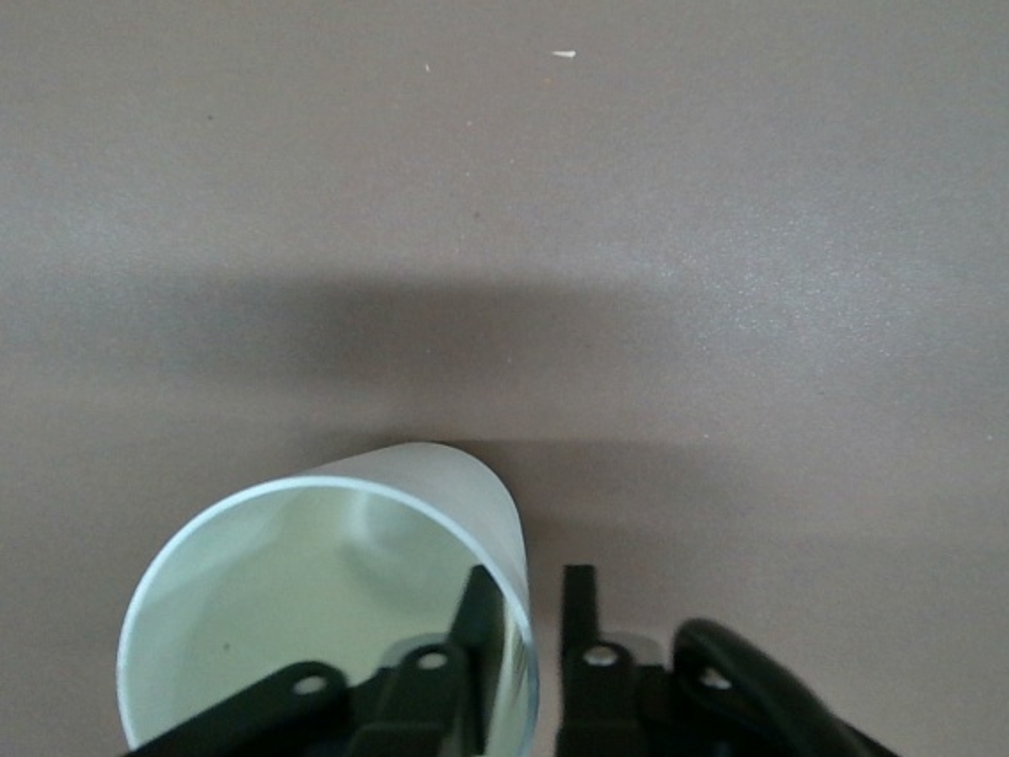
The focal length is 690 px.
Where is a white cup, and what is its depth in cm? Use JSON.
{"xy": [338, 562], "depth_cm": 19.4}
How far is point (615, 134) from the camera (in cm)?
19.1
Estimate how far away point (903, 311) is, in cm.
19.2
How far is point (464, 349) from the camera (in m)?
0.20
